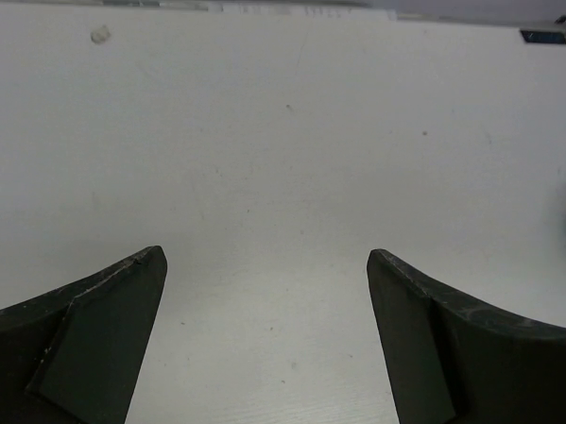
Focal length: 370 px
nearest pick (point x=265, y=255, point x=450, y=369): point x=450, y=369
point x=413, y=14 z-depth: 65.6 cm
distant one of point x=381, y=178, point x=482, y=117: point x=482, y=117
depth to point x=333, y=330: 42.0 cm
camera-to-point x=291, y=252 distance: 44.0 cm
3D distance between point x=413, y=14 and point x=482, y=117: 22.8 cm
